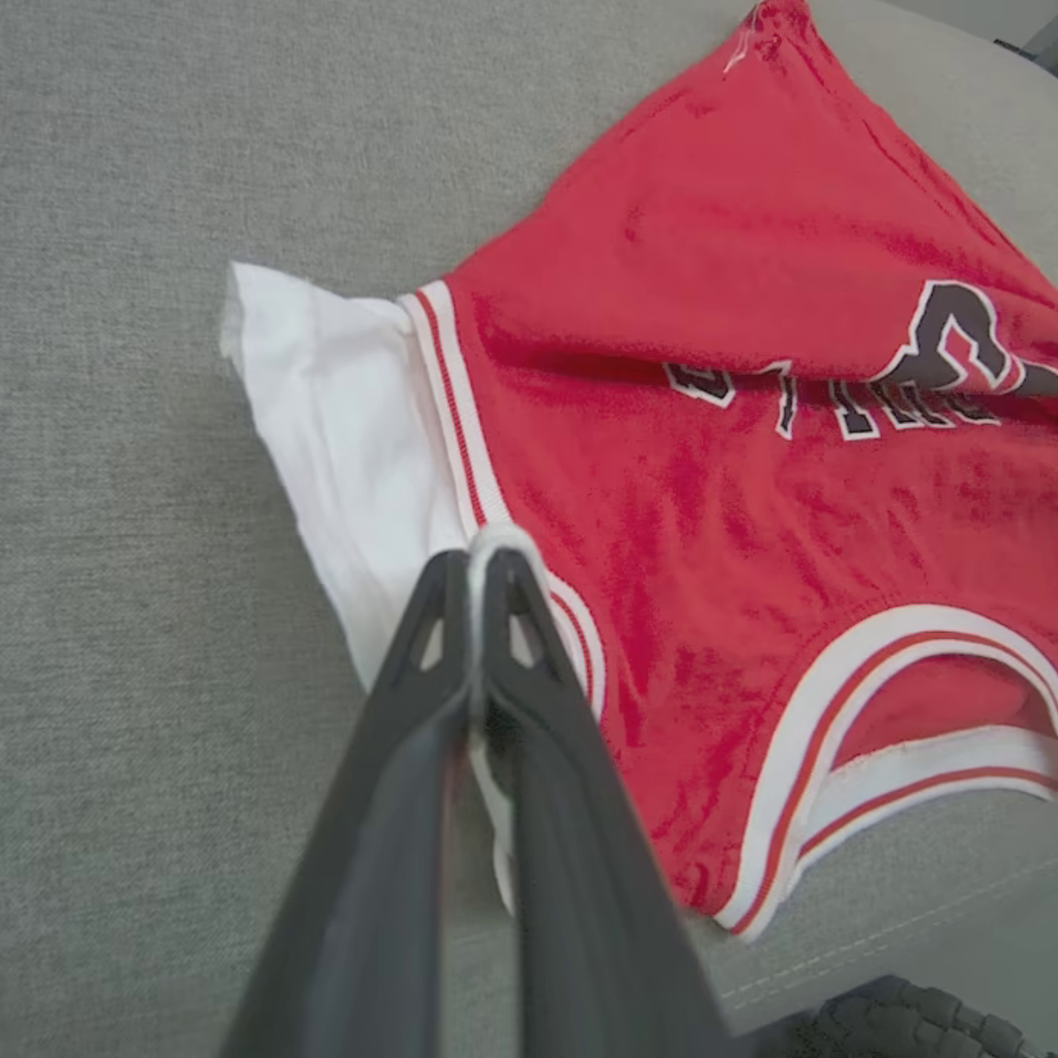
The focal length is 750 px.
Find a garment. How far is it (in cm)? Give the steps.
Pixel: (876, 503)
Edges: (597, 142), (928, 799)
Span in pixels = √((928 - 597)² + (799 - 142)²) = 736 px
Physical span ≈ 24.5 cm
Depth = focal length · physical span / span in pixels = 750 · 24.5 / 736 = 25.0 cm
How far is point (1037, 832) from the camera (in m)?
0.250
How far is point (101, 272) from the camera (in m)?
0.187
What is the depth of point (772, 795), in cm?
20.1
